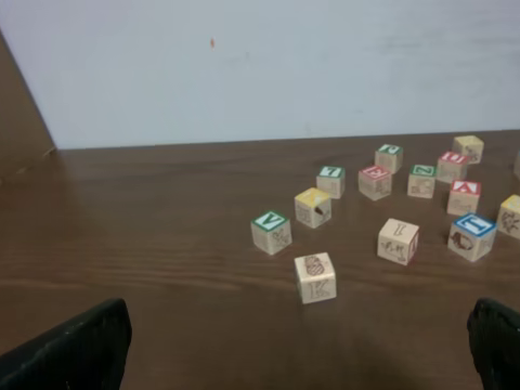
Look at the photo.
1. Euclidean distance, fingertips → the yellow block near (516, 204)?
34.3 centimetres
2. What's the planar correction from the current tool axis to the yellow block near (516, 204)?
22.3 centimetres right, then 9.2 centimetres down
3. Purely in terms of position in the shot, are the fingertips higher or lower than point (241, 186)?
lower
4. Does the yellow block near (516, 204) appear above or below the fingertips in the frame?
above
